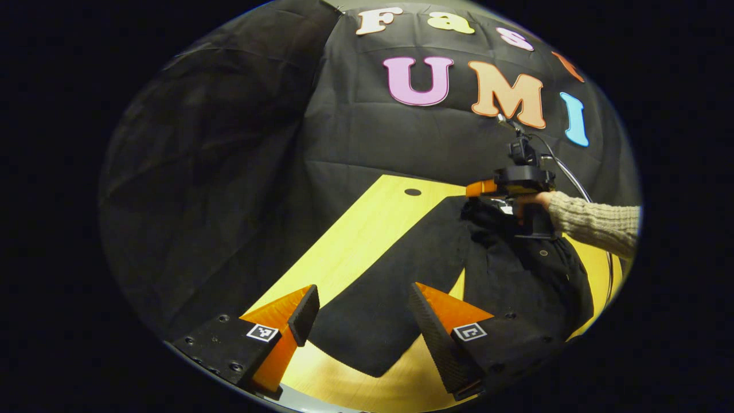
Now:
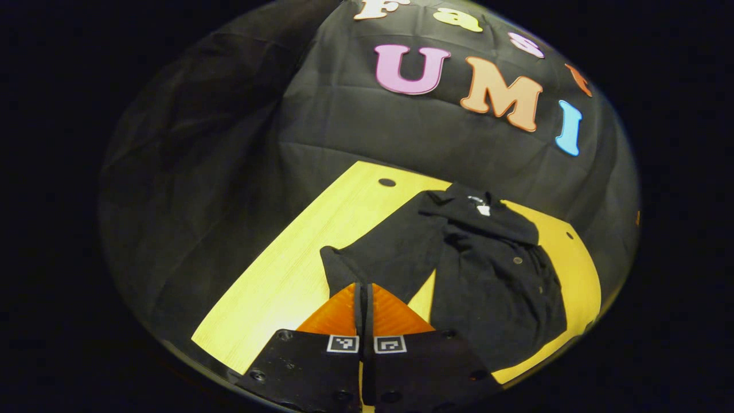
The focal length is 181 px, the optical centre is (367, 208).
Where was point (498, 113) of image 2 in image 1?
[508, 115]
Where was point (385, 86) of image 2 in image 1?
[399, 100]
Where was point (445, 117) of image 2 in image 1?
[459, 124]
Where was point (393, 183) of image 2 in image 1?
[419, 192]
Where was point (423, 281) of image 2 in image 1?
[456, 276]
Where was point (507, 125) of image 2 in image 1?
[518, 125]
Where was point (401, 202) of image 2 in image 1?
[427, 209]
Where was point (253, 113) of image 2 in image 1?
[278, 134]
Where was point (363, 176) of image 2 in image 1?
[389, 188]
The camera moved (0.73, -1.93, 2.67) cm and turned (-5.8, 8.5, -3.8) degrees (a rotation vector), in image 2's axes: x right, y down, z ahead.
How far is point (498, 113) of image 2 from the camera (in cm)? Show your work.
Match in image 1: (508, 115)
Lens distortion: too large to triangulate
Depth by eye ≈ 44.1 cm
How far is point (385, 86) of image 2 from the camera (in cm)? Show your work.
Match in image 1: (399, 100)
Lens distortion: too large to triangulate
Depth by eye ≈ 55.5 cm
